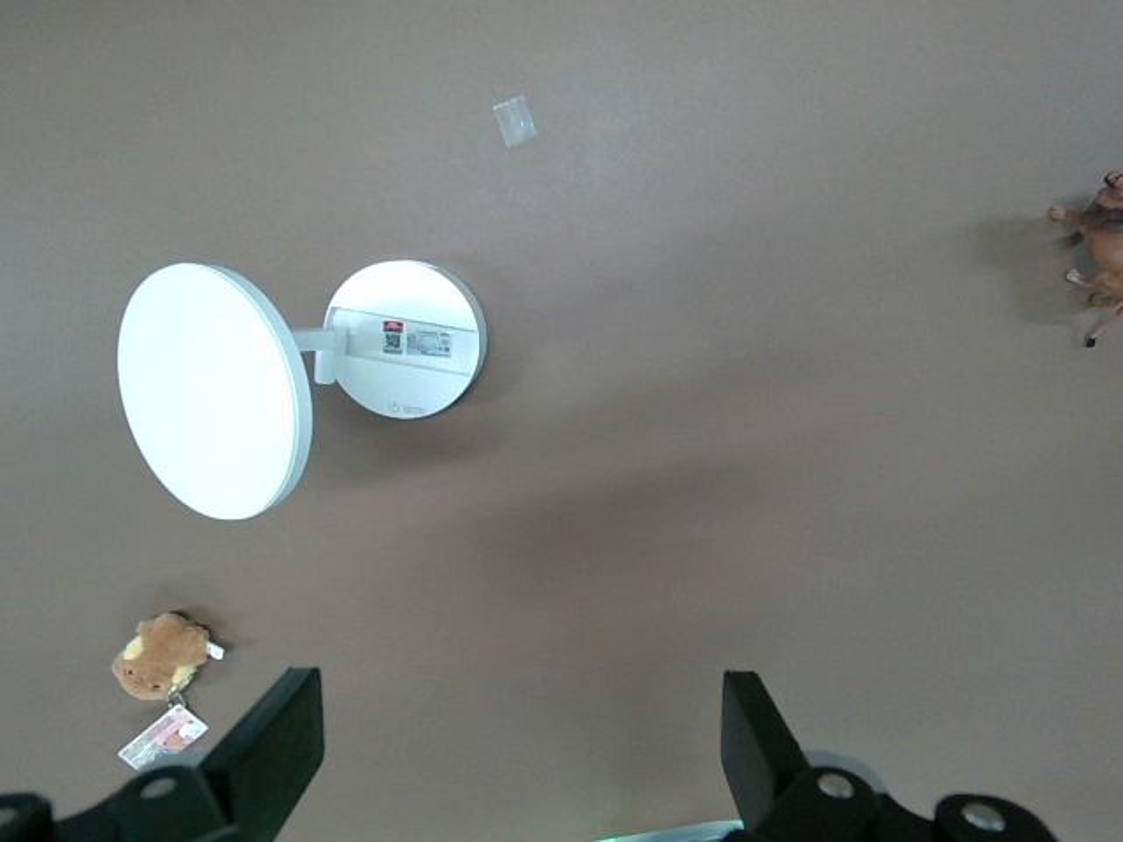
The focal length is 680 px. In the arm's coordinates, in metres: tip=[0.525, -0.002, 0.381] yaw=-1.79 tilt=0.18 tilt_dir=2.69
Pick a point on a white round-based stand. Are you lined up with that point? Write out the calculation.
White round-based stand: at (216, 395)
Spot straight below the gripper: (573, 376)
Error right in the picture ~ -0.150 m
Error up in the picture ~ 0.041 m (measured in the arm's xy plane; from this camera angle, the point appears below the landing spot)
Picture right, in the arm's axes = (cos(yaw), sin(yaw)) = (cos(-1.79), sin(-1.79)) = (-0.217, -0.976)
Picture up, in the arm's axes = (-sin(yaw), cos(yaw)) = (0.976, -0.217)
Move = error right * picture right + error up * picture up = -0.150 * (-0.217, -0.976) + 0.041 * (0.976, -0.217) = (0.073, 0.138) m
Target = tip + move = (0.525, -0.002) + (0.073, 0.138) = (0.598, 0.136) m
Distance to move = sqrt(0.073**2 + 0.138**2) = 0.156 m
Lined up (within 0.02 m)? 0.156 >= 0.02, so no
